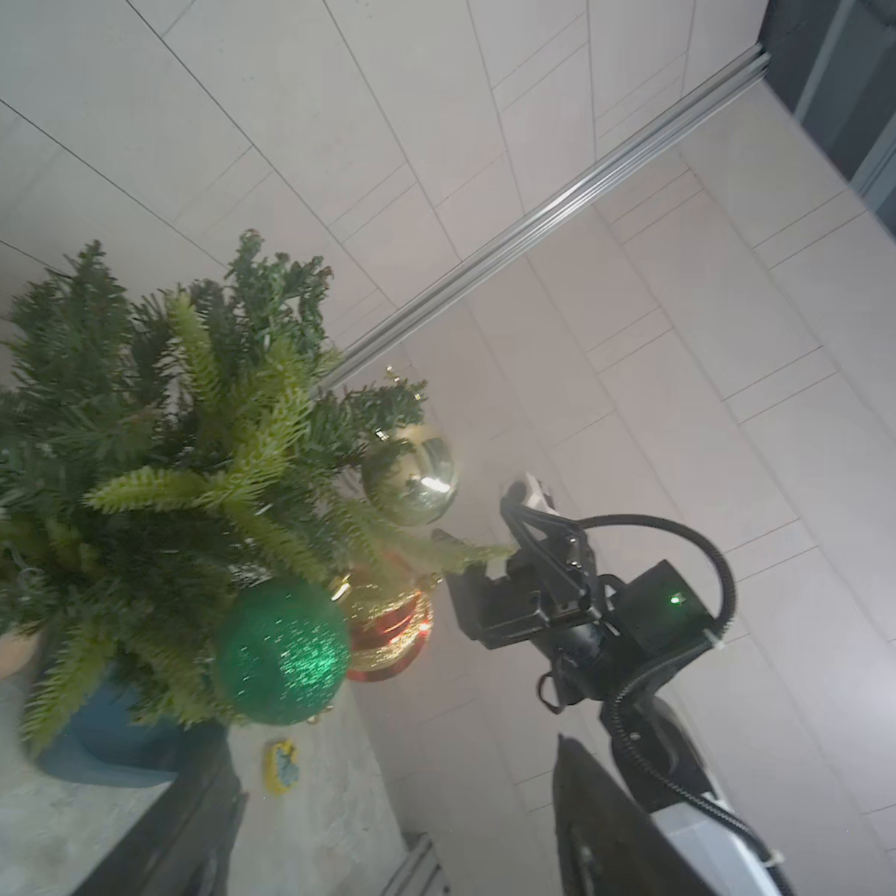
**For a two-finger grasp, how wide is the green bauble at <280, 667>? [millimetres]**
50 millimetres or so.

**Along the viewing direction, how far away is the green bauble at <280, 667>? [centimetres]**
Approximately 18.3 centimetres.

